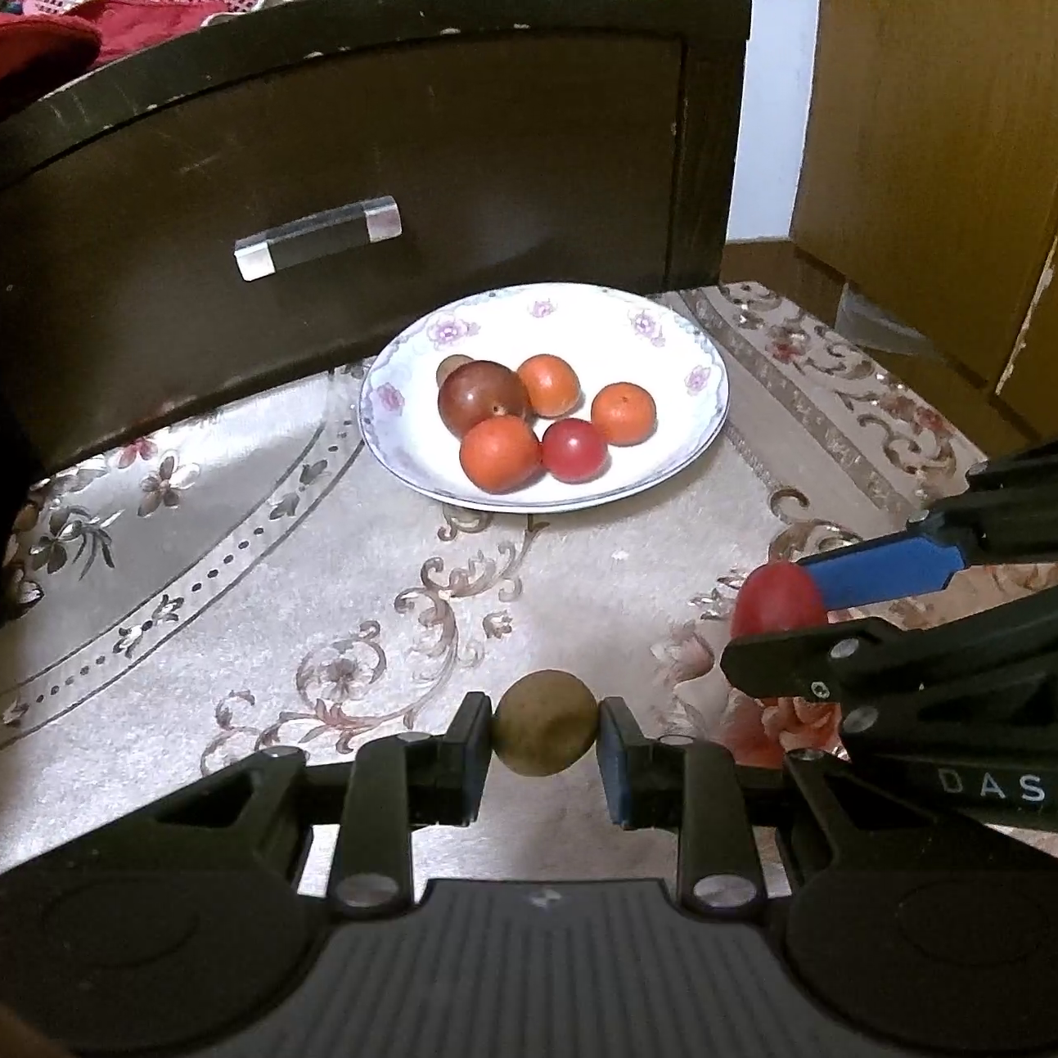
<question>The metal handle: which way does the small round tan fruit at (x=546, y=718) have to move to get there, right or left?</question>
<answer>Left.</answer>
<question>Suppose the metal handle doesn't move. Would the small round tan fruit at (x=546, y=718) have to travel farther from the camera or closer to the camera to reach it?</question>
<answer>Farther.</answer>
<question>If the metal handle were slid to the small round tan fruit at (x=546, y=718), which way would it move in the image, down or up?</question>
<answer>Down.</answer>
<question>For grasp planning: is the width of the small round tan fruit at (x=546, y=718) less than 4 centimetres? Answer yes or no.</question>
<answer>Yes.</answer>
